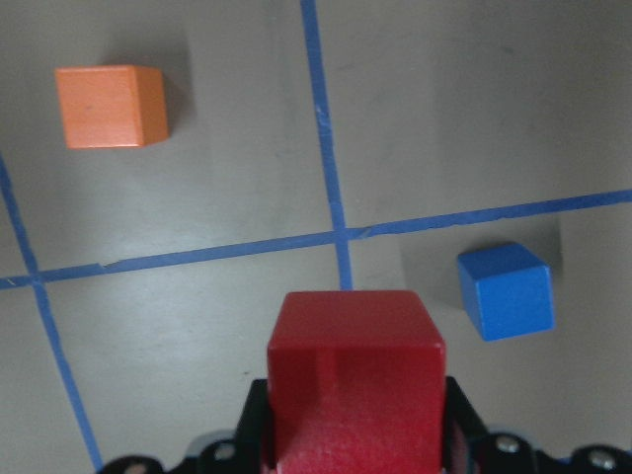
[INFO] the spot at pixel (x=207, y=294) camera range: 366 millimeters
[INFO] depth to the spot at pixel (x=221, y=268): 359 millimeters
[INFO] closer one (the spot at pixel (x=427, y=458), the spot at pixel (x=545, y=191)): The spot at pixel (x=427, y=458)
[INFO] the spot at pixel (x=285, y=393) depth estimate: 129 millimeters
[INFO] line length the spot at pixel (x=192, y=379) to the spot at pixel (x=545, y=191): 318 millimeters
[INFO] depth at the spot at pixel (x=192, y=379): 389 millimeters
